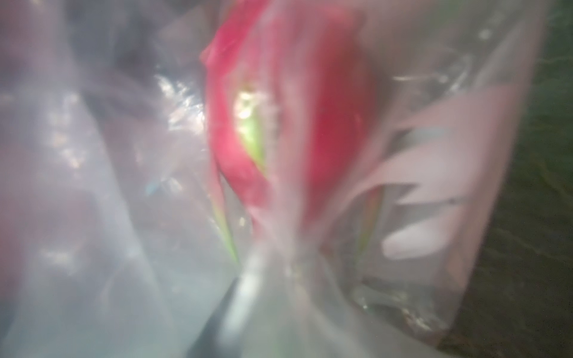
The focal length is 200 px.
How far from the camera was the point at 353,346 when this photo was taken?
58mm

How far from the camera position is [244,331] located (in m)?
0.096

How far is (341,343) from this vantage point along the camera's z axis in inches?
2.41

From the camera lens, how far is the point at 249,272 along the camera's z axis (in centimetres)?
9.2
